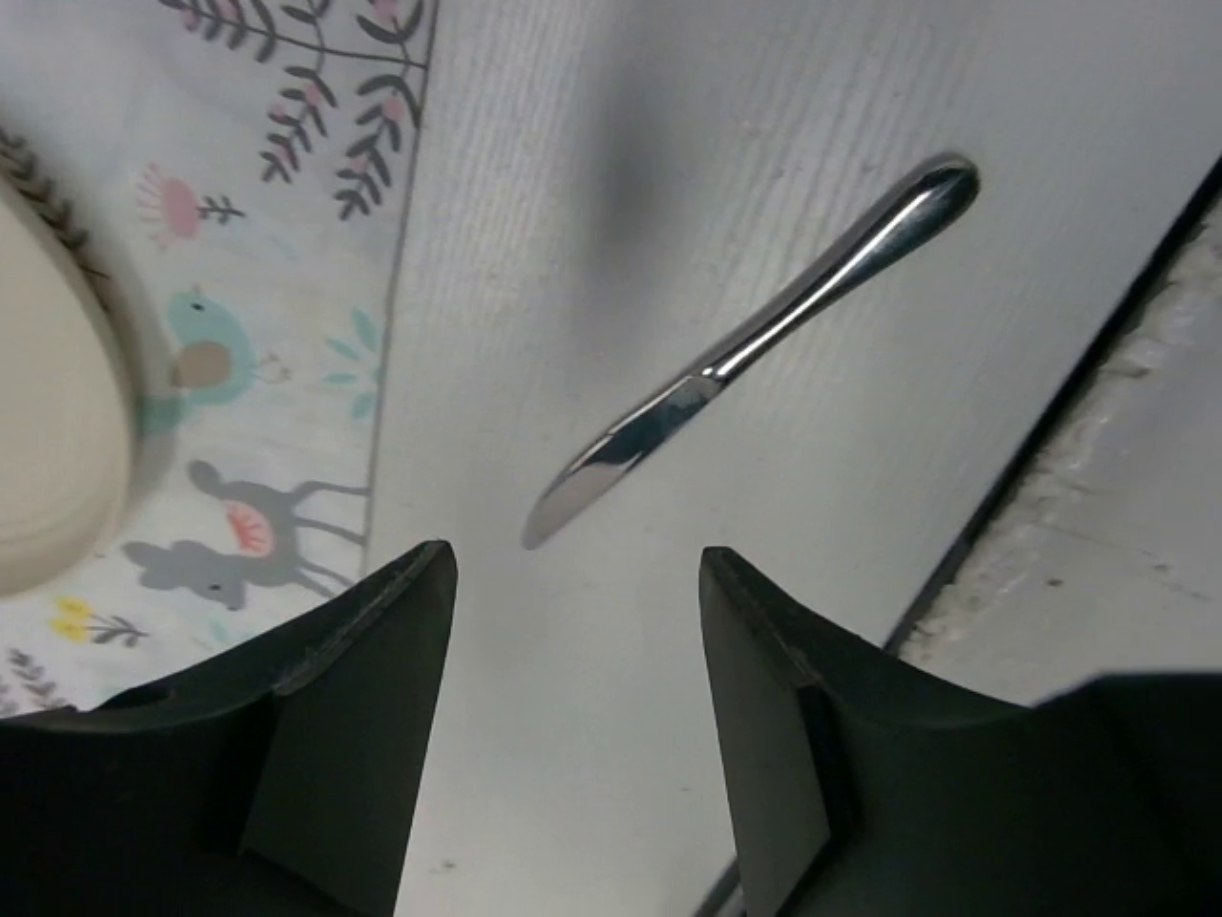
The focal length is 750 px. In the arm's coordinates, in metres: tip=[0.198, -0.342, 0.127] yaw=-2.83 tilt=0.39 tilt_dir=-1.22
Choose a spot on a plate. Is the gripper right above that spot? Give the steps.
Plate: pixel (65, 390)
Going straight down, the gripper lands at: (592, 370)
Gap right in the image ~ -0.176 m
Gap up in the image ~ -0.007 m
Image right, in the arm's axes = (cos(yaw), sin(yaw)) = (cos(-2.83), sin(-2.83)) = (-0.952, -0.307)
Image up, in the arm's axes = (-sin(yaw), cos(yaw)) = (0.307, -0.952)
Move = gap right * image right + gap up * image up = -0.176 * (-0.952, -0.307) + (-0.007) * (0.307, -0.952) = (0.165, 0.061) m
Goal = tip + move = (0.198, -0.342) + (0.165, 0.061) = (0.363, -0.281) m
Length of the move = sqrt(0.165**2 + 0.061**2) = 0.176 m
Lined up (within 0.02 m)? 0.176 >= 0.02, so no
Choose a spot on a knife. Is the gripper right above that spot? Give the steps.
Knife: pixel (940, 190)
Going straight down, the gripper lands at: (592, 370)
Gap right in the image ~ 0.097 m
Gap up in the image ~ 0.057 m
Image right, in the arm's axes = (cos(yaw), sin(yaw)) = (cos(-2.83), sin(-2.83)) = (-0.952, -0.307)
Image up, in the arm's axes = (-sin(yaw), cos(yaw)) = (0.307, -0.952)
Move = gap right * image right + gap up * image up = 0.097 * (-0.952, -0.307) + 0.057 * (0.307, -0.952) = (-0.075, -0.084) m
Goal = tip + move = (0.198, -0.342) + (-0.075, -0.084) = (0.123, -0.426) m
Length of the move = sqrt((-0.075)**2 + (-0.084)**2) = 0.113 m
Lined up (within 0.02 m)? 0.113 >= 0.02, so no
